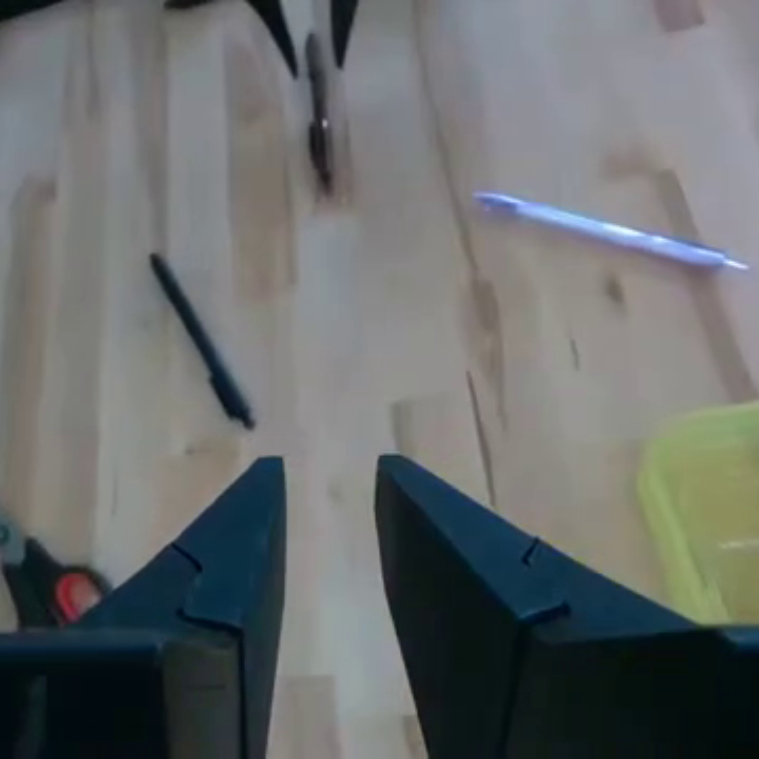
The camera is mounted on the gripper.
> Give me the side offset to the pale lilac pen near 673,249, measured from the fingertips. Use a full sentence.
The side-to-side move that centers the gripper on the pale lilac pen near 673,249 is 19.7 centimeters to the right.
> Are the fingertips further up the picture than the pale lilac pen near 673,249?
No.
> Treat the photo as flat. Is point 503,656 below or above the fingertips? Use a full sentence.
In the photo, point 503,656 is below the fingertips.
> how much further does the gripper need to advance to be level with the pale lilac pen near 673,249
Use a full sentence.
In the pointing direction, the distance still to close between the jaws and the pale lilac pen near 673,249 is 26.4 centimeters.
